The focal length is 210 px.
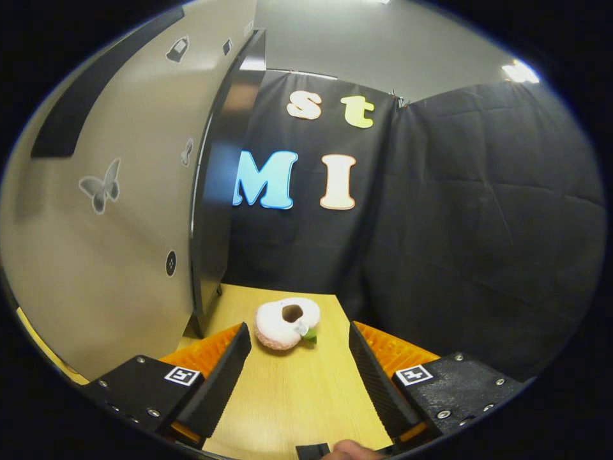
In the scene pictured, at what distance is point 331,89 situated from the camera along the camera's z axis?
0.976 meters

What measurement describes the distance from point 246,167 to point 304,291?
0.676 meters

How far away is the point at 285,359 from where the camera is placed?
1.314ft

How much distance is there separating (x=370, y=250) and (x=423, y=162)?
53.6 centimetres

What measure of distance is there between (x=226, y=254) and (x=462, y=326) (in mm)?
881

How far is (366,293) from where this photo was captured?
36.31 inches

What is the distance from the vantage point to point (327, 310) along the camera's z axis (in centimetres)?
65.2

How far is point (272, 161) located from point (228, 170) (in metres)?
0.421

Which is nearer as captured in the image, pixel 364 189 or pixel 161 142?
pixel 161 142

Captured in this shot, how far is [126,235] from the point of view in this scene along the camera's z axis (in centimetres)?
13.9

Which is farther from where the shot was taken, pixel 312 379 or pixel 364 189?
pixel 364 189

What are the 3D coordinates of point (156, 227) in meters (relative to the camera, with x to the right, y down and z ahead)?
(-0.182, -0.004, 0.201)

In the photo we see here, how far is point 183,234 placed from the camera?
0.968ft

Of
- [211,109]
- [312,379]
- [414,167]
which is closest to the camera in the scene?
[211,109]

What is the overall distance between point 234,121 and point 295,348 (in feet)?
2.156

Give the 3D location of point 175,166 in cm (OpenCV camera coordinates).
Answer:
(-17.6, -10.0, 22.6)

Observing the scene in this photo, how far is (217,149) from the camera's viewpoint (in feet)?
1.118

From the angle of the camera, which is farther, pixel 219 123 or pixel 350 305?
pixel 350 305

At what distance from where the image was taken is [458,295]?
549 millimetres

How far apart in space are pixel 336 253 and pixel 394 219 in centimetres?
32.2

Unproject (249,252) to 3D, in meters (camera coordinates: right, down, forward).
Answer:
(-0.237, 0.108, 0.833)

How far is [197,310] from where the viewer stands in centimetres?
36.3

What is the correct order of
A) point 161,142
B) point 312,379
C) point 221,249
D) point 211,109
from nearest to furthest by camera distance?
point 161,142 < point 211,109 < point 312,379 < point 221,249
